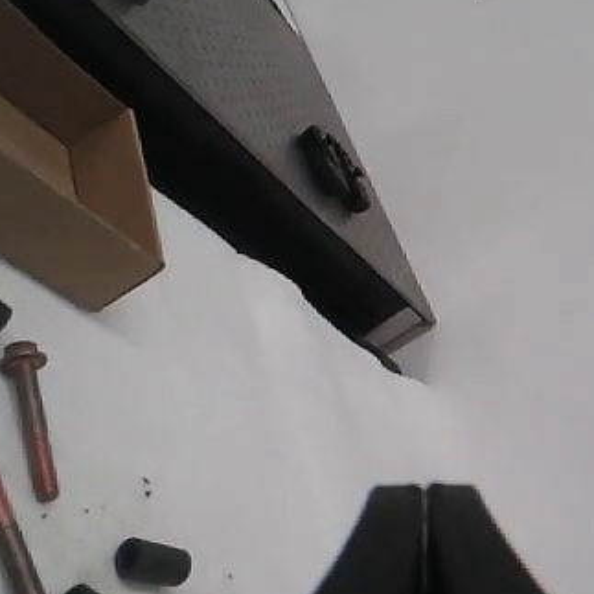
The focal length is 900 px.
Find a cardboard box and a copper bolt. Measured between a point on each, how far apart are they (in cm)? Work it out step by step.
Cardboard box: at (37, 177), depth ≈ 42.6 cm
Copper bolt: at (26, 359), depth ≈ 40.3 cm
Offset across the image ≈ 8.4 cm
Depth offset = 42.6 − 40.3 = 2.3 cm
Straight-line distance = √(offset across the image² + depth offset²) = √(8.4² + 2.3²) = 8.7 cm
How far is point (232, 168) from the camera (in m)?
0.787
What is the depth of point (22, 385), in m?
0.398
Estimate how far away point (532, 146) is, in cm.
116.0
